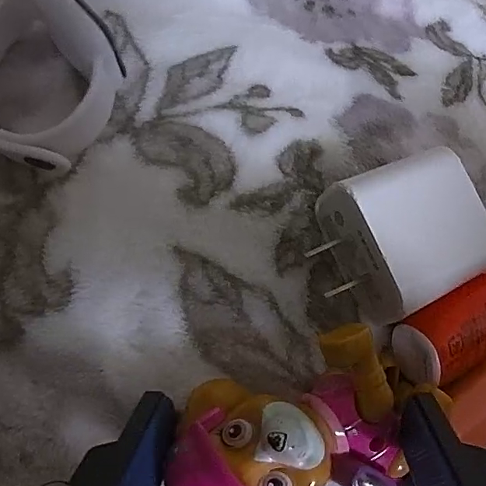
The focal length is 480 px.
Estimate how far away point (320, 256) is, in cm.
14.2
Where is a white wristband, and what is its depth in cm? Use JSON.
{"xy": [82, 38], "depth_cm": 10.6}
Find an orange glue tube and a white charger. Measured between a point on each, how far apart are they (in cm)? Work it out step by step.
Orange glue tube: at (453, 333), depth ≈ 12.7 cm
White charger: at (410, 231), depth ≈ 12.4 cm
Gap across the image ≈ 3.1 cm
Depth gap = 12.7 - 12.4 = 0.3 cm
Straight-line distance = √(gap across the image² + depth gap²) = √(3.1² + 0.3²) = 3.1 cm
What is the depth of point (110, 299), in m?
0.121
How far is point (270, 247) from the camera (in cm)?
13.8
